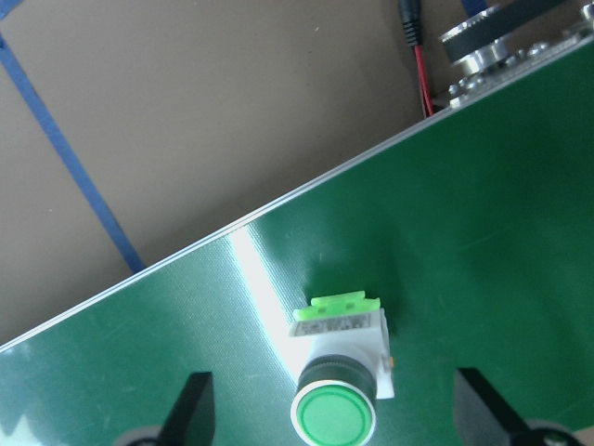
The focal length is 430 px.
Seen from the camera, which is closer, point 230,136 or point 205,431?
point 205,431

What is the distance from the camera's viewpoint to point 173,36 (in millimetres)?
244

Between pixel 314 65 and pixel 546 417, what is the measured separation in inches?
8.12

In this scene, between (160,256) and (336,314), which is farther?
(160,256)

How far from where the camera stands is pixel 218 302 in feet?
0.665

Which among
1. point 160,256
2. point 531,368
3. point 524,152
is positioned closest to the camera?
point 524,152

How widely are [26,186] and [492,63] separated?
0.931 ft

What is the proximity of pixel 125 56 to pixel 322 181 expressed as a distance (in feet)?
0.505

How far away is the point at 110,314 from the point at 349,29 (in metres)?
0.192

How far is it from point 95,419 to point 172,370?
0.190 ft

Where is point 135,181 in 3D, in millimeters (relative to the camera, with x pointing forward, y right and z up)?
(270, -104, 26)

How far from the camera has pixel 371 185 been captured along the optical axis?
0.178 metres

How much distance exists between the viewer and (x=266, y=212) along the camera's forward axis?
188 mm

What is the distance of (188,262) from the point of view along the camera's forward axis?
0.200 metres

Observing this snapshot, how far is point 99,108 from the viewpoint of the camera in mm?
261

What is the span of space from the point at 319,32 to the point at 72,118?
6.29 inches

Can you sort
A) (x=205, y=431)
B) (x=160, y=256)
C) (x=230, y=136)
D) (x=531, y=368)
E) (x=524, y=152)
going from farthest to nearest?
1. (x=160, y=256)
2. (x=230, y=136)
3. (x=531, y=368)
4. (x=524, y=152)
5. (x=205, y=431)

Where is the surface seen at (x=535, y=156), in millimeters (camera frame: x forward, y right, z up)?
(166, 91, 26)

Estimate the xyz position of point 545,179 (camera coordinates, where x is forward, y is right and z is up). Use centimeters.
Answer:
(16.8, 9.6, 1.7)

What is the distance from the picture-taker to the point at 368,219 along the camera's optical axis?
0.182 m

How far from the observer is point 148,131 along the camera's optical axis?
26.0 cm

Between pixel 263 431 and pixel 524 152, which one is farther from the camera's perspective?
pixel 263 431

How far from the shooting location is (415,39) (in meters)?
0.222
